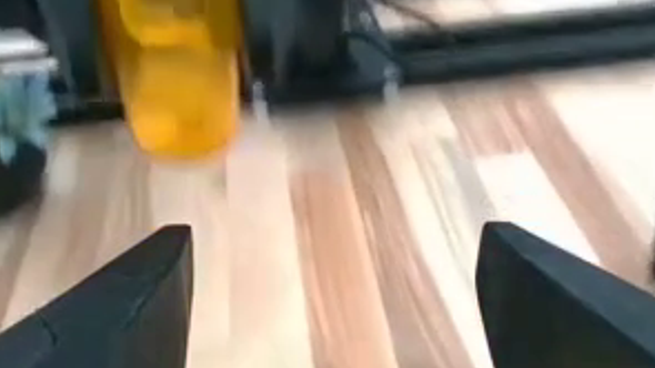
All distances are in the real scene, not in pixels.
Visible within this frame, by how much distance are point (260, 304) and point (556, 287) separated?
0.35 m

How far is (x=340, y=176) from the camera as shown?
0.52 meters

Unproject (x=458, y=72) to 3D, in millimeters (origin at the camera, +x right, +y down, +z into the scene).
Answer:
(108, -95, 607)

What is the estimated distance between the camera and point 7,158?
0.45 m

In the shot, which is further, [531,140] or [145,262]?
[531,140]

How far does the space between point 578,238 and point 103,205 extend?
0.32 m

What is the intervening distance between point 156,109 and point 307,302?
313 millimetres

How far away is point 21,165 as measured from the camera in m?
0.46

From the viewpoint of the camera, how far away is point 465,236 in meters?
0.46

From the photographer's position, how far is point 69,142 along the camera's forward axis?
1.867ft

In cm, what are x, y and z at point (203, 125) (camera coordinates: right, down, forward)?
(-2.2, -1.0, 12.4)

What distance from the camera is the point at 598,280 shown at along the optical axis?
0.287 ft

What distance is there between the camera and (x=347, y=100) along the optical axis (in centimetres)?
59.6

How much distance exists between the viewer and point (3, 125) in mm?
441

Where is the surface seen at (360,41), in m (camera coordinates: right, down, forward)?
(0.027, -0.123, 0.615)

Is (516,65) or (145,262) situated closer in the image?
(145,262)

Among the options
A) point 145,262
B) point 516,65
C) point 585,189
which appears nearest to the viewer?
point 145,262

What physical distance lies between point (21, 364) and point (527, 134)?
0.52 m

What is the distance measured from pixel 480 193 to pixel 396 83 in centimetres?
14.0

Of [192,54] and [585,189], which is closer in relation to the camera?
[192,54]

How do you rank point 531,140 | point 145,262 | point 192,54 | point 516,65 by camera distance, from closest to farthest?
point 145,262 < point 192,54 < point 531,140 < point 516,65

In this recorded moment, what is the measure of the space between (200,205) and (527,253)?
1.371 feet

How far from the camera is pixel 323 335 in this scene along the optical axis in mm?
402
